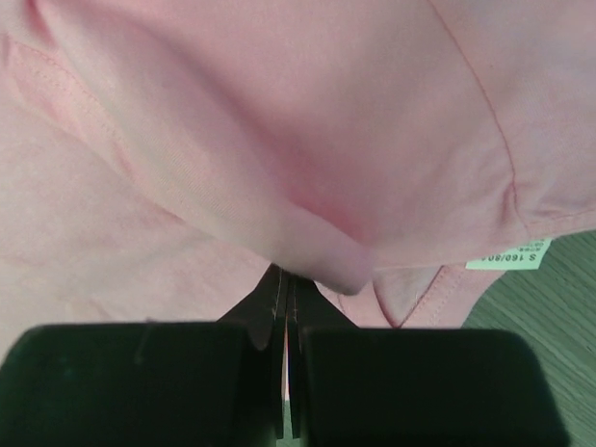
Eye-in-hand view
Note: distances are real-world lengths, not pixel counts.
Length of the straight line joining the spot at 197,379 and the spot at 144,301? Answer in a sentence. The distance from the spot at 197,379 to the spot at 144,301 is 16.8 cm.
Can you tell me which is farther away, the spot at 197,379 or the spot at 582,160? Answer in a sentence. Between the spot at 197,379 and the spot at 582,160, the more distant from the lens is the spot at 582,160.
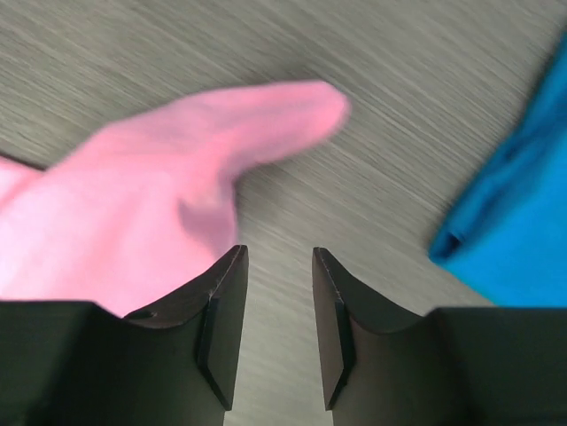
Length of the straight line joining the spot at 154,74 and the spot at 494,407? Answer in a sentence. The distance from the spot at 154,74 to the spot at 494,407 is 21.8 cm.
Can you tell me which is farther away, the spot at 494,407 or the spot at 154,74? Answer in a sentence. Between the spot at 494,407 and the spot at 154,74, the more distant from the lens is the spot at 154,74.
